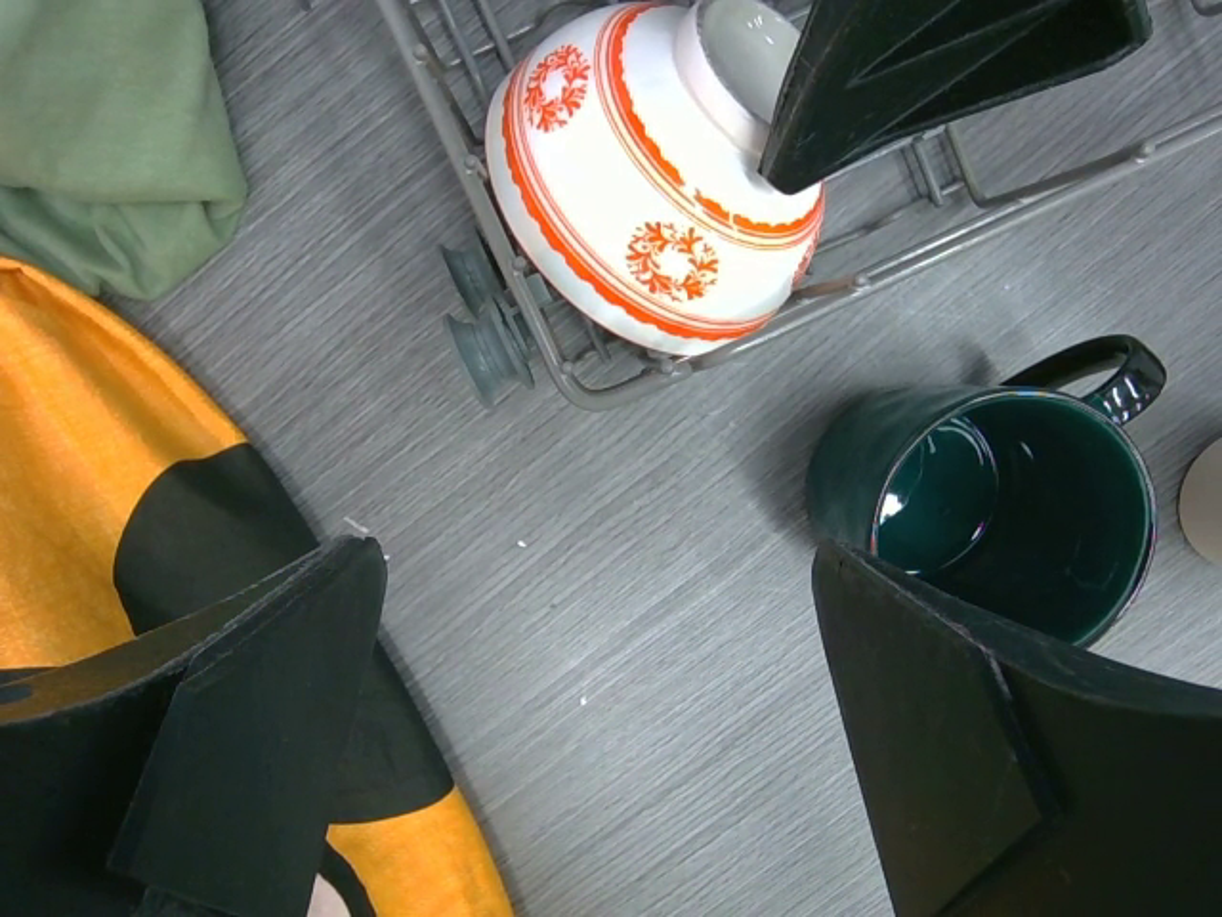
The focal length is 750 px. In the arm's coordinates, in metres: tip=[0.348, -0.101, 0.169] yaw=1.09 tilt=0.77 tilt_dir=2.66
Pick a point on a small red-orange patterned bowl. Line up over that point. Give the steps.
Small red-orange patterned bowl: at (625, 138)
Where the gripper would land: (600, 467)
Offset right in the picture ~ 0.007 m
Offset up in the picture ~ 0.097 m
Picture right, in the arm's axes = (cos(yaw), sin(yaw)) = (cos(1.09), sin(1.09)) = (0.462, 0.887)
Picture up, in the arm's axes = (-sin(yaw), cos(yaw)) = (-0.887, 0.462)
Move = offset right * picture right + offset up * picture up = 0.007 * (0.462, 0.887) + 0.097 * (-0.887, 0.462) = (-0.083, 0.051) m
New position = tip + move = (0.348, -0.101) + (-0.083, 0.051) = (0.265, -0.050) m
Length of the move = sqrt((-0.083)**2 + 0.051**2) = 0.097 m
Already lined up (within 0.02 m)? 0.097 >= 0.02, so no
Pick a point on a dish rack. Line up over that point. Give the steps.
Dish rack: at (520, 325)
Where the gripper would land: (600, 467)
Offset right in the picture ~ -0.022 m
Offset up in the picture ~ 0.051 m
Picture right, in the arm's axes = (cos(yaw), sin(yaw)) = (cos(1.09), sin(1.09)) = (0.462, 0.887)
Picture up, in the arm's axes = (-sin(yaw), cos(yaw)) = (-0.887, 0.462)
Move = offset right * picture right + offset up * picture up = -0.022 * (0.462, 0.887) + 0.051 * (-0.887, 0.462) = (-0.055, 0.004) m
New position = tip + move = (0.348, -0.101) + (-0.055, 0.004) = (0.293, -0.097) m
Length of the move = sqrt((-0.055)**2 + 0.004**2) = 0.055 m
Already lined up (within 0.02 m)? 0.055 >= 0.02, so no
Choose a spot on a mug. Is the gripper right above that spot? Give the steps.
Mug: at (1007, 495)
Where the gripper would land: (600, 467)
Offset right in the picture ~ 0.159 m
Offset up in the picture ~ -0.010 m
Picture right, in the arm's axes = (cos(yaw), sin(yaw)) = (cos(1.09), sin(1.09)) = (0.462, 0.887)
Picture up, in the arm's axes = (-sin(yaw), cos(yaw)) = (-0.887, 0.462)
Move = offset right * picture right + offset up * picture up = 0.159 * (0.462, 0.887) + (-0.010) * (-0.887, 0.462) = (0.082, 0.136) m
New position = tip + move = (0.348, -0.101) + (0.082, 0.136) = (0.430, 0.035) m
Length of the move = sqrt(0.082**2 + 0.136**2) = 0.159 m
Lined up (within 0.02 m)? 0.159 >= 0.02, so no
